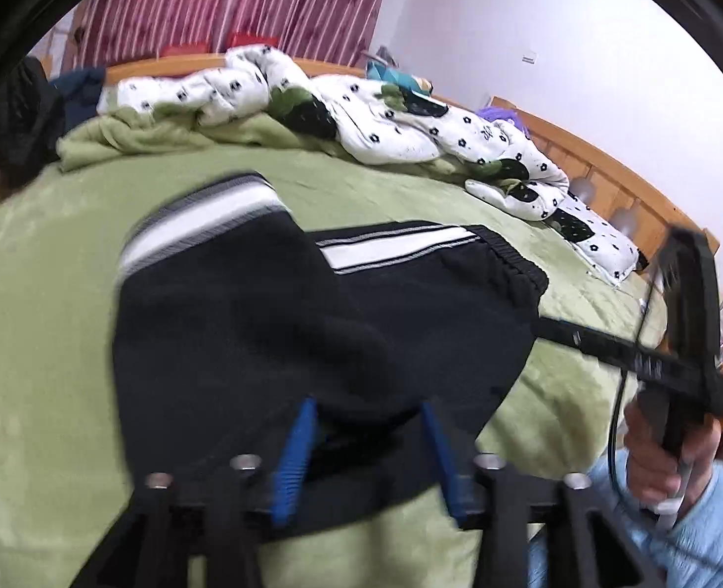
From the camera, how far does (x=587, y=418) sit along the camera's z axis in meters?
0.263

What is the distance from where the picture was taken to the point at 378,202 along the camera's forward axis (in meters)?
0.552

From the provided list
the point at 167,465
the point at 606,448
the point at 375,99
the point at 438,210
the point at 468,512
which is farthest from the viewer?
the point at 375,99

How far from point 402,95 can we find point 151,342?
882 millimetres

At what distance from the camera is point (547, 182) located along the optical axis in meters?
0.797

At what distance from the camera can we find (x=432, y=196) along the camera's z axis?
2.239 feet

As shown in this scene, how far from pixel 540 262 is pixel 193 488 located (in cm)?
66.7

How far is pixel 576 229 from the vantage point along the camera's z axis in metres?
0.828

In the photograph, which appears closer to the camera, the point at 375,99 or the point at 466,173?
the point at 375,99

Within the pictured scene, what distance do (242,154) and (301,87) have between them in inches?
9.38

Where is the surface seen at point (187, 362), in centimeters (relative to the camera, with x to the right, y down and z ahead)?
(-11.5, 4.2, 17.2)

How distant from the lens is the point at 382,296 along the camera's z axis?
31.0cm

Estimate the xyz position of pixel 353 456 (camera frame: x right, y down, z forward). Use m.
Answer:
(-0.006, 0.103, 0.174)

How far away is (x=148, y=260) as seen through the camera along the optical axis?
0.681 ft

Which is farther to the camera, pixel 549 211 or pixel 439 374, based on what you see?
pixel 549 211

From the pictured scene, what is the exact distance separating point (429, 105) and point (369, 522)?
94.9cm

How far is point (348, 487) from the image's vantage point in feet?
0.525
